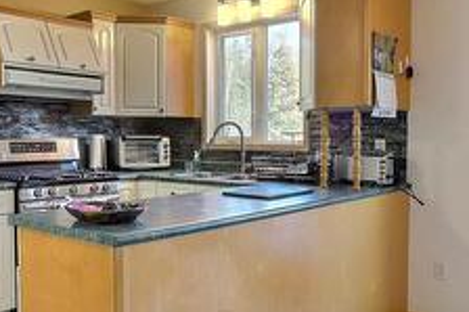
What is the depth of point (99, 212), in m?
1.763
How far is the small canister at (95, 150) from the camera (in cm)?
438.3
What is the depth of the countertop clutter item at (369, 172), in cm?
320.3
